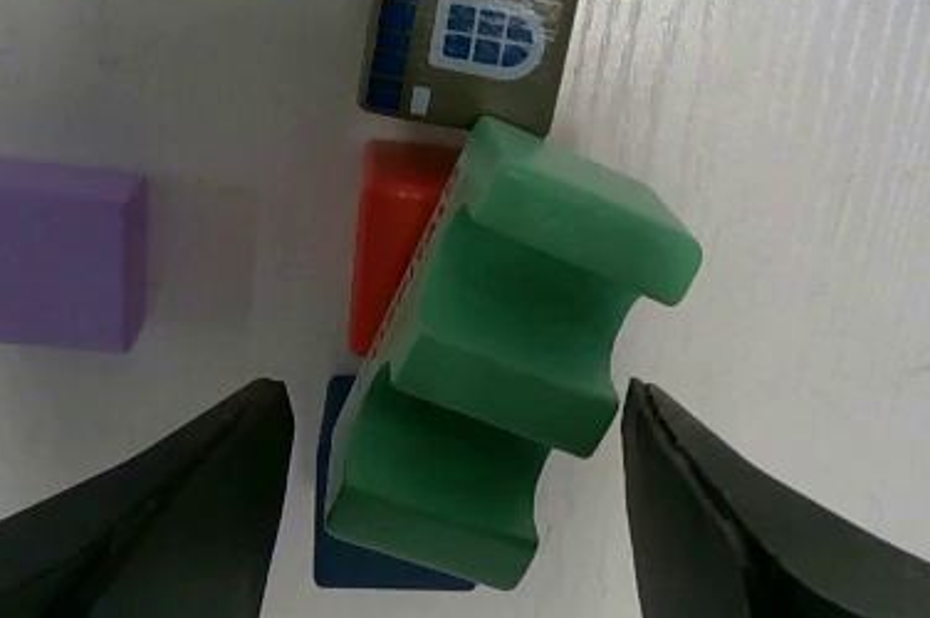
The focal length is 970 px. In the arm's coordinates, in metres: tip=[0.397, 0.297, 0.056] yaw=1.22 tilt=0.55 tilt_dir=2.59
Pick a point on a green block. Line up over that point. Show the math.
Green block: at (486, 374)
Spot straight below the gripper: (454, 404)
Gap right in the image: about 0.004 m
Gap up in the image: about 0.013 m
Image right, in the arm's axes = (cos(yaw), sin(yaw)) = (cos(1.22), sin(1.22)) = (0.344, 0.939)
Image up, in the arm's axes = (-sin(yaw), cos(yaw)) = (-0.939, 0.344)
Move = gap right * image right + gap up * image up = 0.004 * (0.344, 0.939) + 0.013 * (-0.939, 0.344) = (-0.011, 0.008) m
New position = tip + move = (0.397, 0.297) + (-0.011, 0.008) = (0.386, 0.305) m
Distance to move = sqrt((-0.011)^2 + 0.008^2) = 0.014 m
Lined up before the move (within 0.02 m)? 0.014 < 0.02, so yes
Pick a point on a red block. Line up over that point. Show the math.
Red block: at (404, 176)
Spot straight below the gripper: (454, 404)
Gap right in the image: about -0.006 m
Gap up in the image: about 0.032 m
Image right, in the arm's axes = (cos(yaw), sin(yaw)) = (cos(1.22), sin(1.22)) = (0.344, 0.939)
Image up, in the arm's axes = (-sin(yaw), cos(yaw)) = (-0.939, 0.344)
Move = gap right * image right + gap up * image up = -0.006 * (0.344, 0.939) + 0.032 * (-0.939, 0.344) = (-0.032, 0.005) m
New position = tip + move = (0.397, 0.297) + (-0.032, 0.005) = (0.365, 0.302) m
Distance to move = sqrt((-0.032)^2 + 0.005^2) = 0.032 m
Lined up before the move (within 0.02 m)? 0.032 >= 0.02, so no
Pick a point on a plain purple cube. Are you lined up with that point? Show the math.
Plain purple cube: at (45, 238)
Spot straight below the gripper: (454, 404)
Gap right in the image: about -0.066 m
Gap up in the image: about 0.020 m
Image right, in the arm's axes = (cos(yaw), sin(yaw)) = (cos(1.22), sin(1.22)) = (0.344, 0.939)
Image up, in the arm's axes = (-sin(yaw), cos(yaw)) = (-0.939, 0.344)
Move = gap right * image right + gap up * image up = -0.066 * (0.344, 0.939) + 0.020 * (-0.939, 0.344) = (-0.041, -0.055) m
New position = tip + move = (0.397, 0.297) + (-0.041, -0.055) = (0.356, 0.242) m
Distance to move = sqrt((-0.041)^2 + (-0.055)^2) = 0.069 m
Lined up (within 0.02 m)? 0.069 >= 0.02, so no
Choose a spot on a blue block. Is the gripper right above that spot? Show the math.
Blue block: at (342, 567)
Spot straight below the gripper: (454, 404)
Gap right in the image: about -0.019 m
Gap up in the image: about -0.038 m
Image right, in the arm's axes = (cos(yaw), sin(yaw)) = (cos(1.22), sin(1.22)) = (0.344, 0.939)
Image up, in the arm's axes = (-sin(yaw), cos(yaw)) = (-0.939, 0.344)
Move = gap right * image right + gap up * image up = -0.019 * (0.344, 0.939) + (-0.038) * (-0.939, 0.344) = (0.029, -0.031) m
New position = tip + move = (0.397, 0.297) + (0.029, -0.031) = (0.426, 0.266) m
Distance to move = sqrt(0.029^2 + (-0.031)^2) = 0.042 m
Lined up (within 0.02 m)? 0.042 >= 0.02, so no
